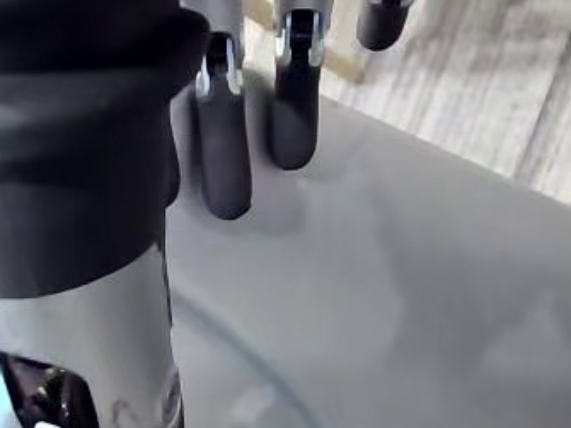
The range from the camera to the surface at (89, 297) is 7 centimetres.
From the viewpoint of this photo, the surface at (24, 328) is 7 centimetres away.
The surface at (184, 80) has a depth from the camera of 6 centimetres.
